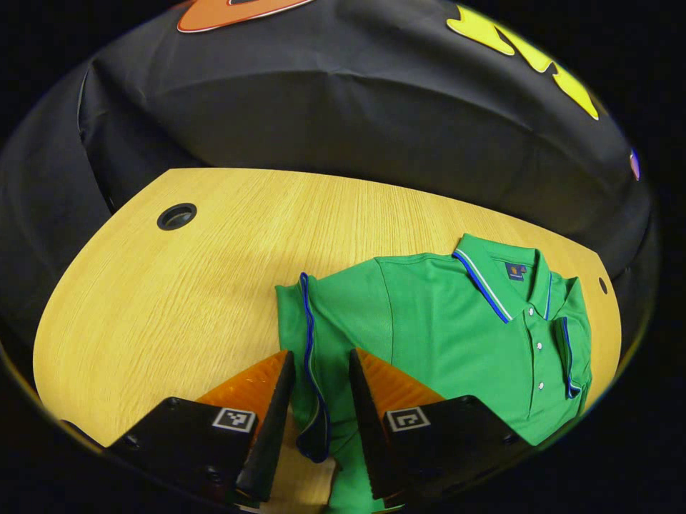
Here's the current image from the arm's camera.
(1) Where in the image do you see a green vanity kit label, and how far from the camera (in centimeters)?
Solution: Green vanity kit label not found
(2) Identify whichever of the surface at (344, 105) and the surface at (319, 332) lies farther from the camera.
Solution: The surface at (344, 105)
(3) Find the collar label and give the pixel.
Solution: (514, 270)
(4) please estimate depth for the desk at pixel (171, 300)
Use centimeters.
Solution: 15 cm
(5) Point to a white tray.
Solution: No white tray in view
